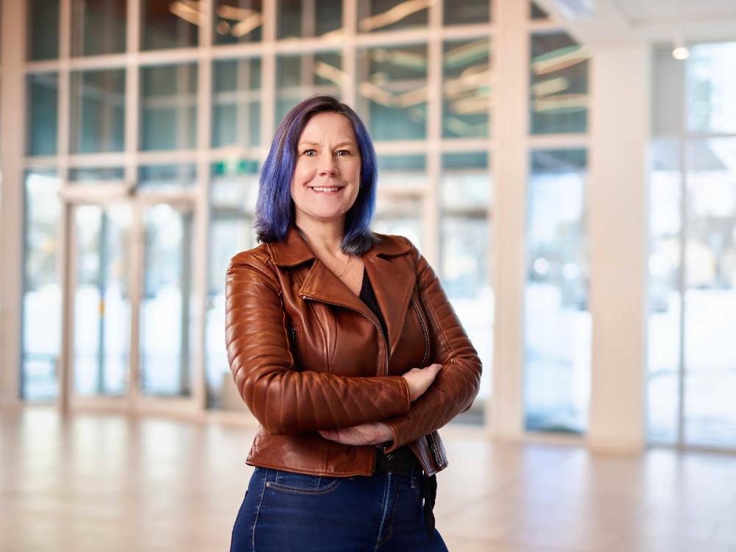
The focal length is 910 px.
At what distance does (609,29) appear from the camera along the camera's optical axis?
349 inches

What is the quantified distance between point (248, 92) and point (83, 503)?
6322 mm

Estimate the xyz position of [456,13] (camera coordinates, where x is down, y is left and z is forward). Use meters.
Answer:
(-2.98, -1.01, 10.38)

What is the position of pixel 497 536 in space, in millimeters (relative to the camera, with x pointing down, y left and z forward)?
(1654, -821, 5816)

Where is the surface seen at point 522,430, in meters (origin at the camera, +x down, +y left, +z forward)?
(1.68, -1.68, 9.95)

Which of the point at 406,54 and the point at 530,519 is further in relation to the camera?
the point at 406,54

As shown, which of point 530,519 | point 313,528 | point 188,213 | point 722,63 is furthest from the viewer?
point 188,213

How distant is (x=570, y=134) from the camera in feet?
32.3

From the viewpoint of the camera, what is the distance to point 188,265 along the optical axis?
1177 cm

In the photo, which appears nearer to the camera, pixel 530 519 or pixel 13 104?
pixel 530 519

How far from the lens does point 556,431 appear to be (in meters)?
9.89

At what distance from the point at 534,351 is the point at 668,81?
10.5ft

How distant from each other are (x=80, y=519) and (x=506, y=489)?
3.26 metres

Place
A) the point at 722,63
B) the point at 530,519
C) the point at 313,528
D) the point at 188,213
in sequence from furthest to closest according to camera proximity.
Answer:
the point at 188,213
the point at 722,63
the point at 530,519
the point at 313,528

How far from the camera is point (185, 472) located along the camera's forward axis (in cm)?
789

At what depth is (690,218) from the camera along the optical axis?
9680 mm

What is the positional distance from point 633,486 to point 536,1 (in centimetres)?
420

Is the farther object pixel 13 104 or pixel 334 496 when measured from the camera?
pixel 13 104

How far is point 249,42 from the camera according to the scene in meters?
11.5

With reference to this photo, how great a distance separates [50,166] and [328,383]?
11.7m

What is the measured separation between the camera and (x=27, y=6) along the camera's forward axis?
12.8 meters

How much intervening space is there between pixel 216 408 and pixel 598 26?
20.9 feet

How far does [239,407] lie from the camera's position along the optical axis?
11.3 m
